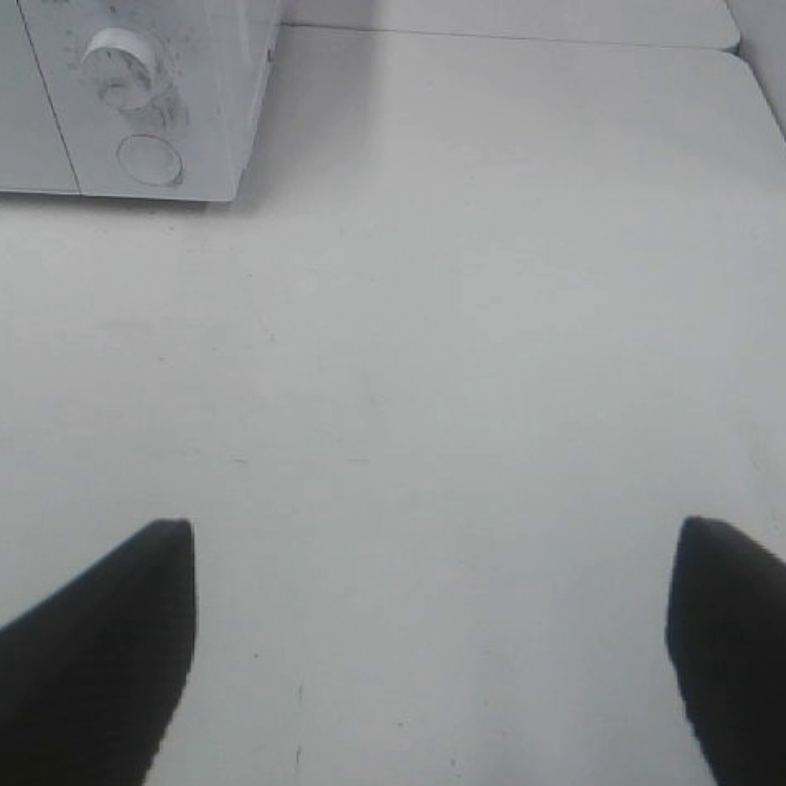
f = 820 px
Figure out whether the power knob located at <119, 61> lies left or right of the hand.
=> Left!
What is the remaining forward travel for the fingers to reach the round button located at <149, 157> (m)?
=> 0.395 metres.
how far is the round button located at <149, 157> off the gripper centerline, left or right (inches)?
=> 6.2 inches to the left, roughly.
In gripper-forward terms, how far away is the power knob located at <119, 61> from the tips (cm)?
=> Estimated 34.5 centimetres.
